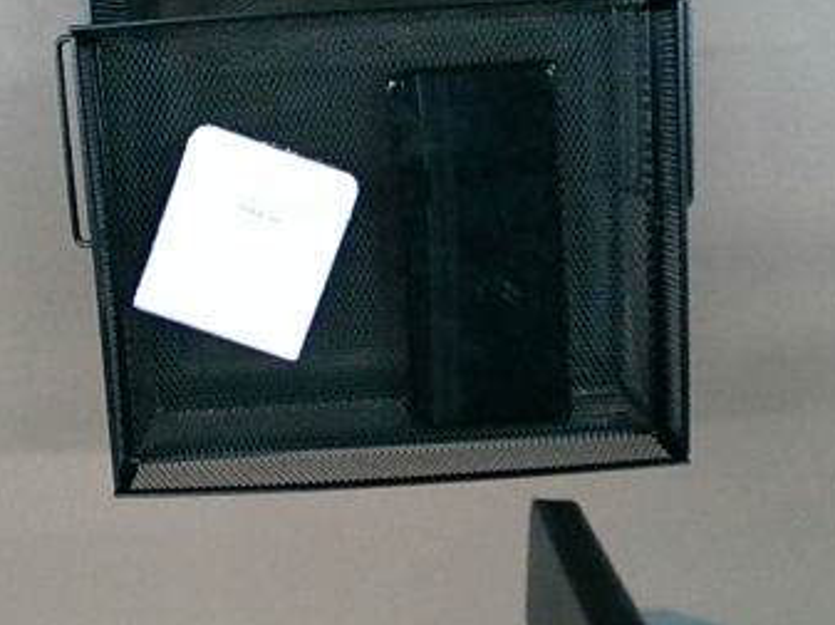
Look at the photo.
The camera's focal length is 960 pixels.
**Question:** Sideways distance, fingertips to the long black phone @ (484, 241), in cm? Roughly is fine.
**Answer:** right by 8

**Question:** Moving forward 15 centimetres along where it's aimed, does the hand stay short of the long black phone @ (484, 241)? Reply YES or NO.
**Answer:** YES.

